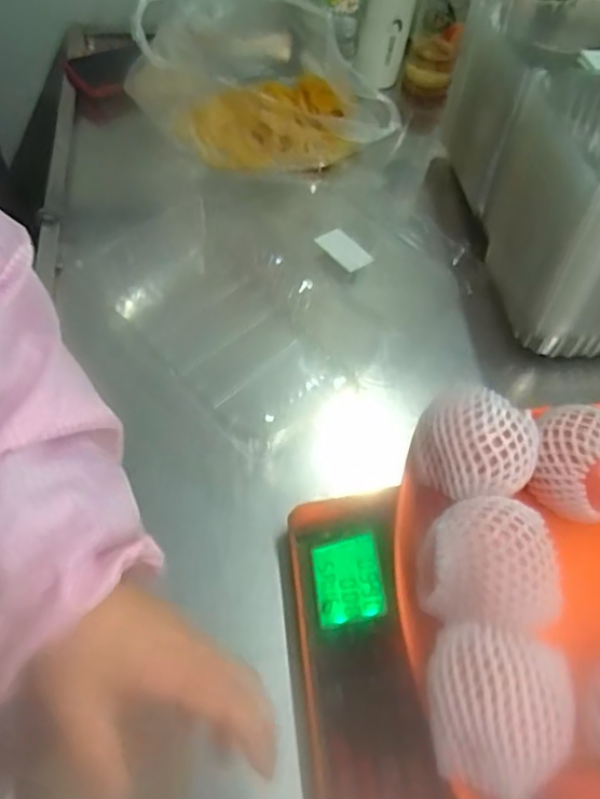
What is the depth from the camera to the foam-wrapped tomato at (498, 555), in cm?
39.1
